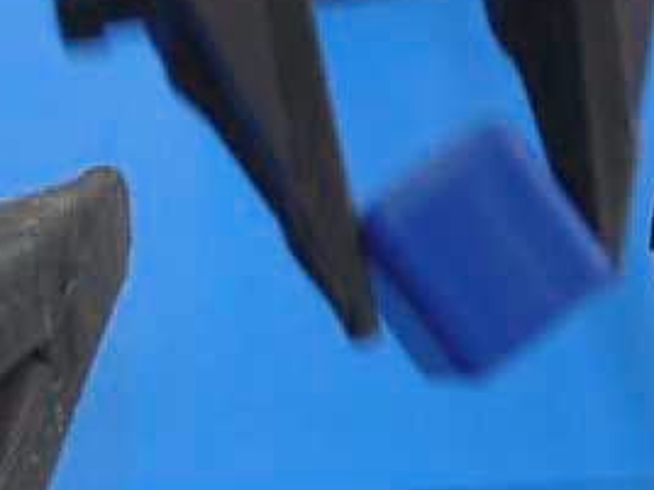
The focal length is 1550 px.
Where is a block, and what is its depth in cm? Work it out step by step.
Location: (484, 254)
Edges: (413, 174), (534, 335)
Apparent size = √((534 - 413)² + (335 - 174)²) = 201 px
Real size ≈ 2.8 cm
Depth = focal length · real size / apparent size = 1550 · 2.8 / 201 = 21.6 cm
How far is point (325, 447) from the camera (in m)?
0.493
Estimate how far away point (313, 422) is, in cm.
50.0
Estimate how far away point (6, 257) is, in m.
0.130
